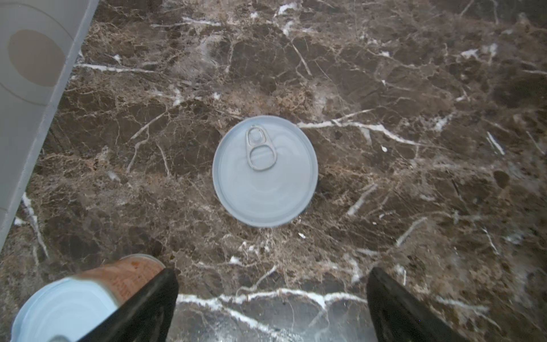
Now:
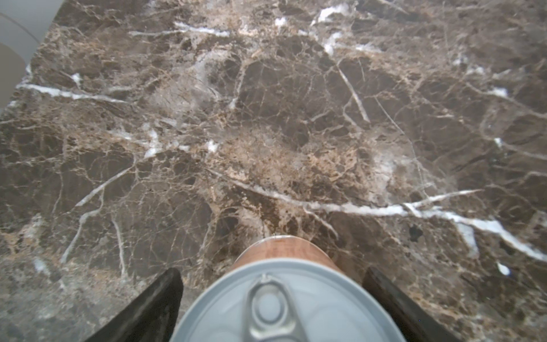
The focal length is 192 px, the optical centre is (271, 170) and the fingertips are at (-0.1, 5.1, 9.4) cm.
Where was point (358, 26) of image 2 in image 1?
[303, 16]
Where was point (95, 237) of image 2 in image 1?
[147, 155]
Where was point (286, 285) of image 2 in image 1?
[262, 128]
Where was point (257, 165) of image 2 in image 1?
[246, 105]
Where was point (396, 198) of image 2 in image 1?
[327, 117]
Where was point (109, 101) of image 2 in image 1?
[143, 72]
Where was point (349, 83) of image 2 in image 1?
[299, 52]
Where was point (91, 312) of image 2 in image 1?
[151, 198]
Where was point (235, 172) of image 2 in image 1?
[232, 110]
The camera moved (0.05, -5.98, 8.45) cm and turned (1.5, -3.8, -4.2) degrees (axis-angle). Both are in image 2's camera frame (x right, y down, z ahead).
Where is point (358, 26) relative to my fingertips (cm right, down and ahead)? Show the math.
Same point in image 1: (303, 16)
Lens distortion: small
Corrected for the turn = (303, 16) rotated by (-1.5, 3.8, 4.2) degrees = (326, 25)
Disparity in x = 326 - 358 = -32 px
Pixels from centre = 326 - 271 = 55 px
Depth = (focal length · move right - pixels from centre · move ahead) / disparity = (192 · 0.05 - 55 · 8.45) / (-32) = (9.6 - 464.75) / (-32) = -455.15 / (-32) = 14.2 cm
Right of the camera ≈ 6.5 cm
Down from the camera ≈ -10.0 cm
From the fingertips = (right, down, depth) - fingertips = (6.5, -10.0, 14.2) - (-0.1, 5.1, 9.4) = (6.6, -15.1, 4.8) cm
Would the fingertips close on that exact spot? no
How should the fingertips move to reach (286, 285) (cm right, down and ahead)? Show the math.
Same point in image 1: (262, 128)
Lens distortion: small, but non-square pixels can throw off triangulation
Depth ≈ 6.1 cm
Right of the camera ≈ 0.5 cm
Down from the camera ≈ 3.4 cm
From the fingertips = (right, down, depth) - fingertips = (0.5, 3.4, 6.1) - (-0.1, 5.1, 9.4) = (0.6, -1.7, -3.3) cm
Would the fingertips close on that exact spot? no
